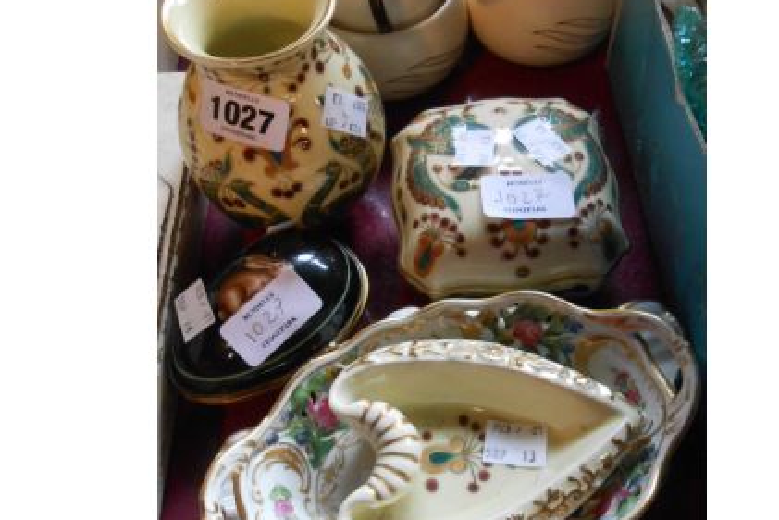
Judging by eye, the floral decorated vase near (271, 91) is 52 centimeters from the camera.
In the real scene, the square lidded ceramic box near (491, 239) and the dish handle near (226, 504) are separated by 16 centimeters, point to point.
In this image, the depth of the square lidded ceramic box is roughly 55 centimeters.
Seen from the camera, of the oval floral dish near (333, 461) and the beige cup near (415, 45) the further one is the beige cup.
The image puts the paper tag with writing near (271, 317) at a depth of 55 centimeters.
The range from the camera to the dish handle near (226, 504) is 50 centimeters.
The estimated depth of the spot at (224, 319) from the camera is 55 centimeters.
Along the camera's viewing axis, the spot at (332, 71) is 54 centimeters out.
